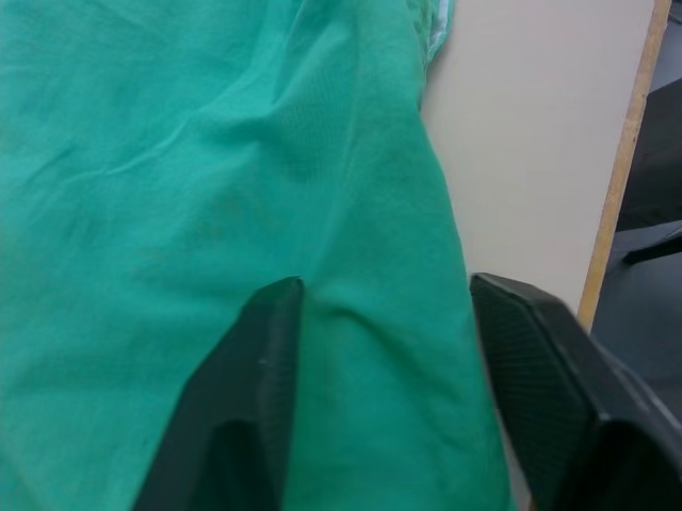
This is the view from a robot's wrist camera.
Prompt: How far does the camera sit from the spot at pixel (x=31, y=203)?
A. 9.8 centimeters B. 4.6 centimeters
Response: A

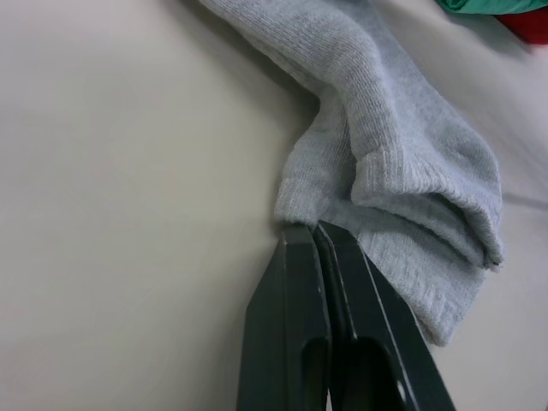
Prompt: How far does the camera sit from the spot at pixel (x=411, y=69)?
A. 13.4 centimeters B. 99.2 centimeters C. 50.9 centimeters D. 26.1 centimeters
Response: A

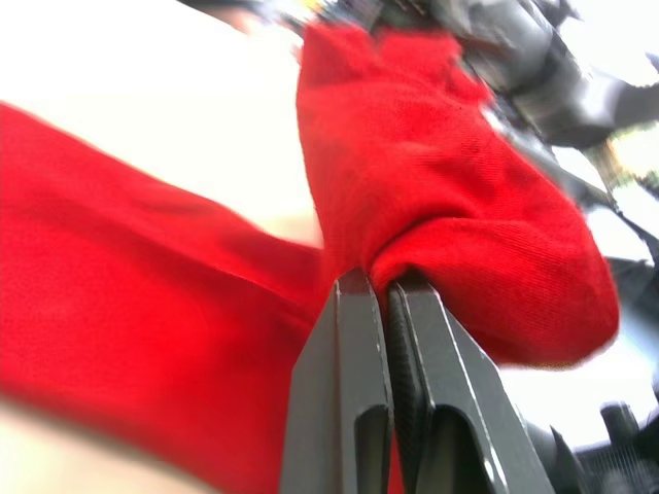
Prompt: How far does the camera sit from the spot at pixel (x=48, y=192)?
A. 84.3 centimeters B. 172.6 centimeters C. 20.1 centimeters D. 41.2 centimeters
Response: C

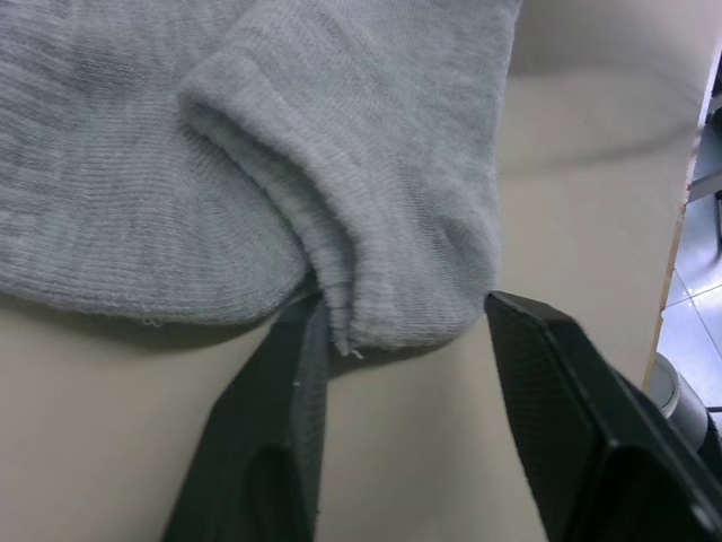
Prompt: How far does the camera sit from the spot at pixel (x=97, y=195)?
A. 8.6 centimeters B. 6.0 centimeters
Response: A

